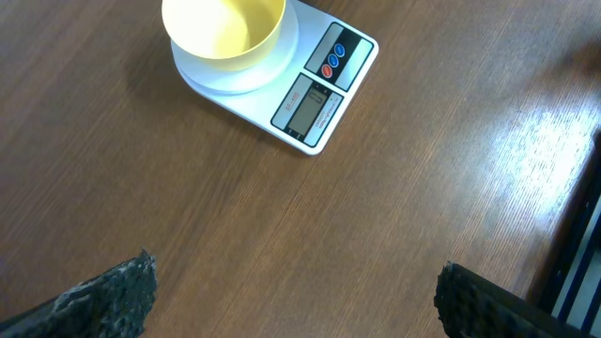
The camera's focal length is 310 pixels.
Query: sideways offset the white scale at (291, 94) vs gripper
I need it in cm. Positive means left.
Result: 1.0
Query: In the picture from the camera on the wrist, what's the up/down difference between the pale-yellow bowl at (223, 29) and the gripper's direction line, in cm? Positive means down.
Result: -6.4
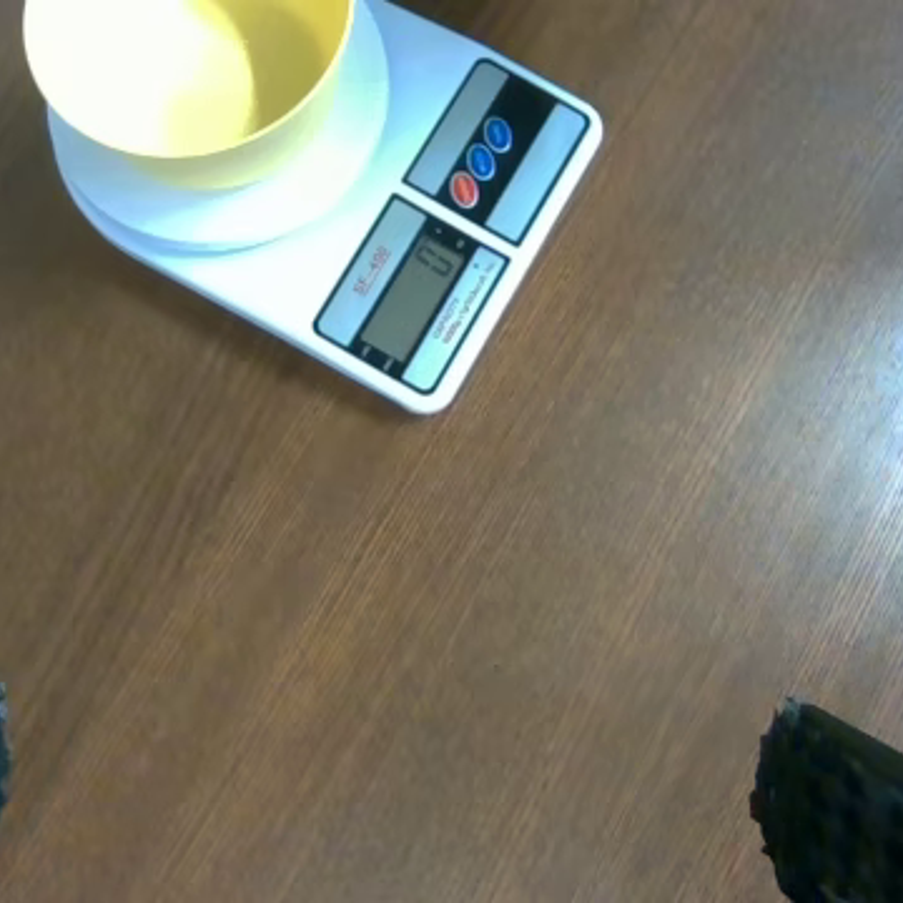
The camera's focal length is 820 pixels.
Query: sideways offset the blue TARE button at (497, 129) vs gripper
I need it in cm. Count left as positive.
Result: -4.3
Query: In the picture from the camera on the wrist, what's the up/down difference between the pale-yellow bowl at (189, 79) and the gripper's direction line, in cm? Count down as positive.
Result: -6.4
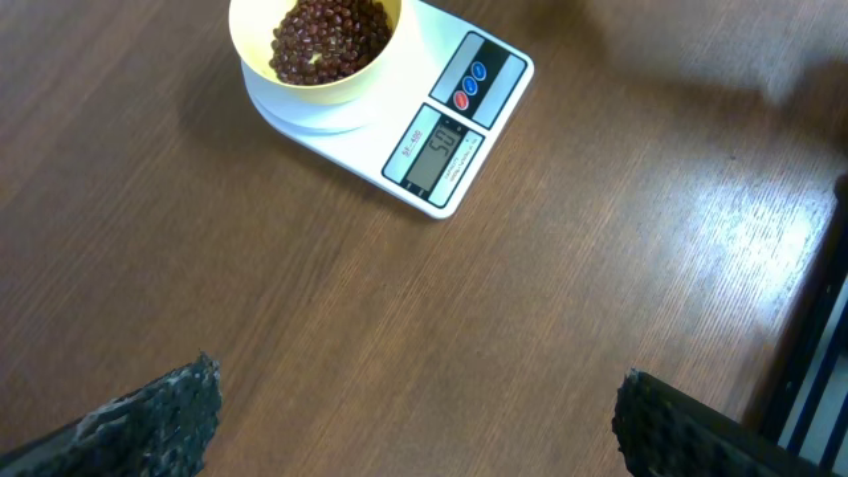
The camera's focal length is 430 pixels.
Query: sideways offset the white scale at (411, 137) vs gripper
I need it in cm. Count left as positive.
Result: 1.0
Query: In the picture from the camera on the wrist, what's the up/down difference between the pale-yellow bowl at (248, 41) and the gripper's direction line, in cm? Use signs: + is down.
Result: -6.5
